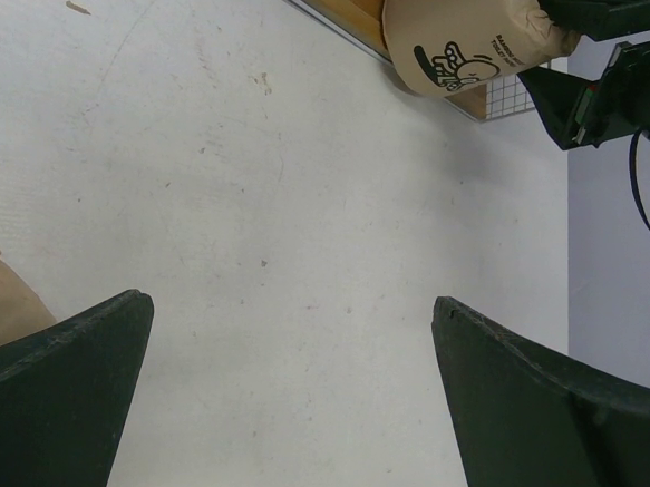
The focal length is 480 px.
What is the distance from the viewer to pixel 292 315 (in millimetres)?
350

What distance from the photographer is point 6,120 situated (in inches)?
8.95

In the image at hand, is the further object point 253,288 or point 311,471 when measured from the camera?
point 311,471

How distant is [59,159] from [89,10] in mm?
86

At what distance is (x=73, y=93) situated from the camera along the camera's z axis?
0.250m

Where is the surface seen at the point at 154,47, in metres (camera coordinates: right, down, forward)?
(-0.102, -0.117, 0.284)

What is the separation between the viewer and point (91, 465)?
108 millimetres

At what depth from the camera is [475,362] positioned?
0.367ft

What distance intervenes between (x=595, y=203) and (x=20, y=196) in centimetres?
77.1

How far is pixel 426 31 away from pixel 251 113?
0.539 ft

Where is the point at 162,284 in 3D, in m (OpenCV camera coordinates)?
(-0.096, 0.024, 0.280)

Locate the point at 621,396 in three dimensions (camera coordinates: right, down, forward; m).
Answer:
(0.046, 0.024, 0.075)

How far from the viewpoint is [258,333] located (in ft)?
1.074

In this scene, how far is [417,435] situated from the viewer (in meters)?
0.449

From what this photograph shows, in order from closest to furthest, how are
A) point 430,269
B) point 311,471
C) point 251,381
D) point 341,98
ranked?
point 251,381 → point 311,471 → point 341,98 → point 430,269

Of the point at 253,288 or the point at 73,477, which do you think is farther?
the point at 253,288

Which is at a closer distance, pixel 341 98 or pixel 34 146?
pixel 34 146

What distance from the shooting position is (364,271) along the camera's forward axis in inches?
16.01

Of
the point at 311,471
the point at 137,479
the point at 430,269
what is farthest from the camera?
the point at 430,269

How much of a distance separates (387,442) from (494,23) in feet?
1.133

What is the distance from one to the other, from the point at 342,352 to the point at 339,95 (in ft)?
0.684

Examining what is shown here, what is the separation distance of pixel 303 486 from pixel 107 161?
0.261 m

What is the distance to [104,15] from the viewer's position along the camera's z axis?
26.4cm
